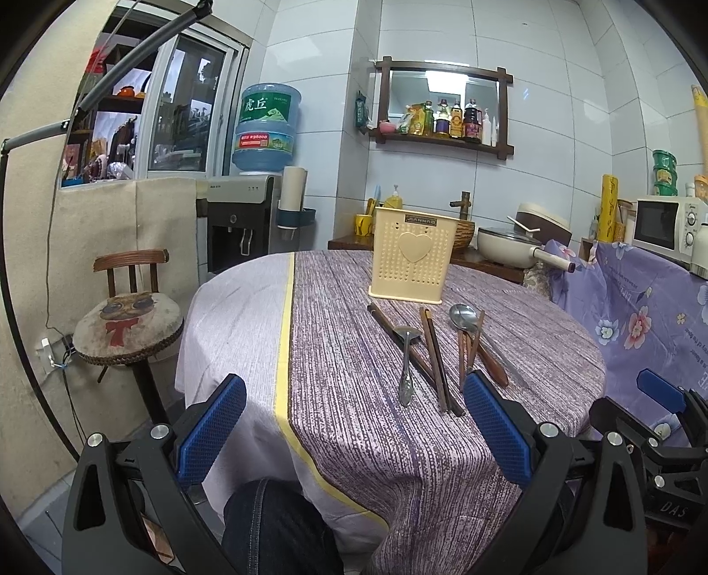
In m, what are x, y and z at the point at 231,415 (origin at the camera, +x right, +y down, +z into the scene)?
(-0.049, 0.047, 0.092)

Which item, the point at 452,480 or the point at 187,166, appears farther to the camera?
the point at 187,166

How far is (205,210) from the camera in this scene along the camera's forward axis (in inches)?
38.20

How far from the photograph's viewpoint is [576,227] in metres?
1.101

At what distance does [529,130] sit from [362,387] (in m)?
1.576

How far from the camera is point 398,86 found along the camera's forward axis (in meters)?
1.183

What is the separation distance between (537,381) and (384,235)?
0.316m

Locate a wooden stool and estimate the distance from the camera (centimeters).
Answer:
(126,327), 44.1 centimeters

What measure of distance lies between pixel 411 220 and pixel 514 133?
125.7 centimetres

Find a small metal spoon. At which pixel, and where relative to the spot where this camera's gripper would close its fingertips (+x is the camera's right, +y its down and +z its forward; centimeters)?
(406, 358), offset (5.5, 3.0, 15.0)

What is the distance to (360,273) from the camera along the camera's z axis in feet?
2.001

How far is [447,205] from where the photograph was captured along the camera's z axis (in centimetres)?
132.1

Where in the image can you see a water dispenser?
(248, 230)

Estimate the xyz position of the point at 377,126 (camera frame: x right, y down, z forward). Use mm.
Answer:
(122, -921, 1252)

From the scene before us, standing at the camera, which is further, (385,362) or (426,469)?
(385,362)

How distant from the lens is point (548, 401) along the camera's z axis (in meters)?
0.215

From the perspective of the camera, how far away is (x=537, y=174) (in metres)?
1.102

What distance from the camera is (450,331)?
1.200 feet

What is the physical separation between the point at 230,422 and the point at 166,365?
3.323 ft

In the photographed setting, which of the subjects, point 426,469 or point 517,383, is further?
point 517,383
